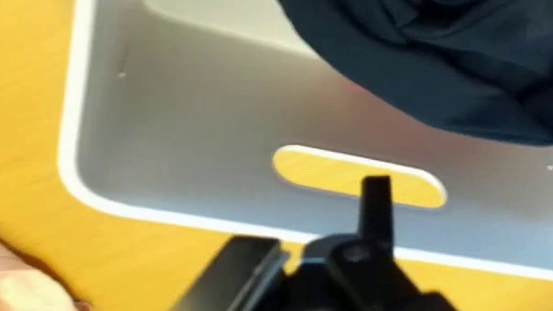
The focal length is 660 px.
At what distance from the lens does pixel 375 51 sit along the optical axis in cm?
30.3

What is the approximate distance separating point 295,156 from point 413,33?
0.701 ft

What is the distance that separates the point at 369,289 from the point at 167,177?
8.75 inches

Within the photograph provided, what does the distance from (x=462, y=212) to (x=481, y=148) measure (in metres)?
0.059

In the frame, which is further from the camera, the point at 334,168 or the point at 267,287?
the point at 334,168

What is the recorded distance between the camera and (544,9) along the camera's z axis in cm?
28.2

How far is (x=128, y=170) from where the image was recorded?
0.314 metres

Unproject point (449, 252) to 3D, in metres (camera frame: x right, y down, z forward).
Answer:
(0.084, 0.048, 0.317)

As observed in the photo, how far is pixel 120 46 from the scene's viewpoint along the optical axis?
0.349 m

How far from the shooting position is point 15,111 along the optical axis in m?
0.469

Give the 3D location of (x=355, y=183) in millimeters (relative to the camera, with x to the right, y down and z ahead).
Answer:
(61, 22, 509)

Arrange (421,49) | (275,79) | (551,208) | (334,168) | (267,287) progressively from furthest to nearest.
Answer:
(334,168) > (275,79) > (551,208) > (421,49) > (267,287)

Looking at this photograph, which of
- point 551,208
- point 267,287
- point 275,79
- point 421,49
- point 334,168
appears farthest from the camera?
point 334,168

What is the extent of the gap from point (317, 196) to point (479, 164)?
109 mm

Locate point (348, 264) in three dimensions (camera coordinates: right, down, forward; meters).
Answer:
(0.013, 0.019, 0.115)

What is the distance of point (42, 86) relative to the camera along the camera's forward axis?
0.457 m

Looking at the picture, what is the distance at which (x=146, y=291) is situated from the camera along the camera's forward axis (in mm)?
586

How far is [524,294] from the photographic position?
23.65 inches

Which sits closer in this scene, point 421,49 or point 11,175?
point 421,49

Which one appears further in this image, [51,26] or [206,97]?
[51,26]

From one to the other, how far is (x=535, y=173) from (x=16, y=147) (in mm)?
345

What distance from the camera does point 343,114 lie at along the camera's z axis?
39.0 cm

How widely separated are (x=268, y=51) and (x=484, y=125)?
0.521ft
